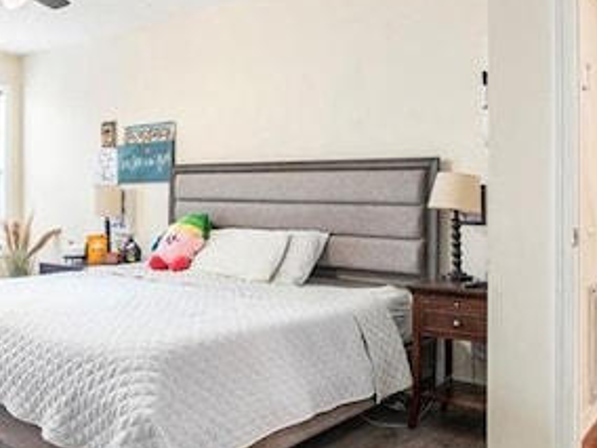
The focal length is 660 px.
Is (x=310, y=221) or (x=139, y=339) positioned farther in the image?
(x=310, y=221)

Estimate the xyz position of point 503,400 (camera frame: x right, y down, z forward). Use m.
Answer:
(0.73, 0.64, 2.53)

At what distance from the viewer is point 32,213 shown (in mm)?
6166

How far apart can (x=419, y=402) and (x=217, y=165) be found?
219 cm

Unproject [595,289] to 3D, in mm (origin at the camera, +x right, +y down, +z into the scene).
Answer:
(1574, 345, 3774)

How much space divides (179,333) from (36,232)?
436 cm

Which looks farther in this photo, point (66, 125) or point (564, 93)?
point (66, 125)

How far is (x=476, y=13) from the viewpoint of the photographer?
364 centimetres

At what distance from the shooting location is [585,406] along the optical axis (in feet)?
11.3

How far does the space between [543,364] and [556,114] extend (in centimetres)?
87

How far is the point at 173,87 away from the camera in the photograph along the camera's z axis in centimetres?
503

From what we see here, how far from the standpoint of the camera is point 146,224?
5.28 meters

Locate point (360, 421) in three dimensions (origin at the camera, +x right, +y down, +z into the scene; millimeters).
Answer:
(293, 990, 3396)

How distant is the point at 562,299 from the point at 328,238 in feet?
5.85

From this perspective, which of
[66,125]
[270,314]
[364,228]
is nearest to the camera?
[270,314]

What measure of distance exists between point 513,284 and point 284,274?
162 cm

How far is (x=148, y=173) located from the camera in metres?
5.23

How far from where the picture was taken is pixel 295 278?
3820mm

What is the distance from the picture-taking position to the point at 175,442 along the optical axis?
206cm

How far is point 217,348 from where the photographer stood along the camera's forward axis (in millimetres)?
2328

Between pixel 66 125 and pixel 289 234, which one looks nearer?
pixel 289 234

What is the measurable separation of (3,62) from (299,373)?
4.94m

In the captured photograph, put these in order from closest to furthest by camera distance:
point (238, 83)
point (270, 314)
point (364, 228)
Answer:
point (270, 314) < point (364, 228) < point (238, 83)
